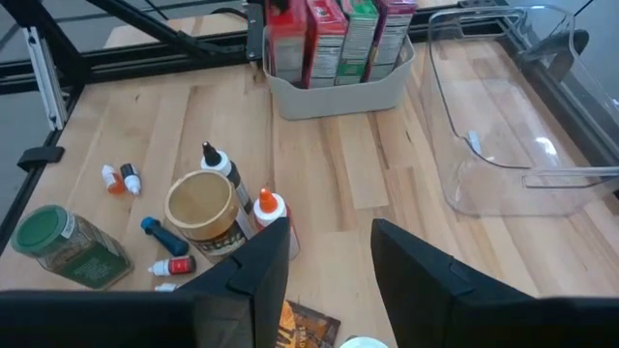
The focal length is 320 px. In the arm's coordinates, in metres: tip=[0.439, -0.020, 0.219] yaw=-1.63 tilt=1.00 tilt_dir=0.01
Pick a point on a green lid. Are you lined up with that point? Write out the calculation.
Green lid: pixel (42, 226)
Spot straight below the gripper: (340, 339)
Error right in the picture ≈ -0.249 m
Error up in the picture ≈ 0.070 m
Picture right, in the arm's axes = (cos(yaw), sin(yaw)) = (cos(-1.63), sin(-1.63)) = (-0.059, -0.998)
Picture up, in the arm's axes = (-sin(yaw), cos(yaw)) = (0.998, -0.059)
Move = error right * picture right + error up * picture up = -0.249 * (-0.059, -0.998) + 0.070 * (0.998, -0.059) = (0.085, 0.244) m
New position = tip + move = (0.439, -0.020) + (0.085, 0.244) = (0.524, 0.224) m
Length of the move = sqrt(0.085^2 + 0.244^2) = 0.258 m
Lined up (within 0.02 m)? 0.258 >= 0.02, so no
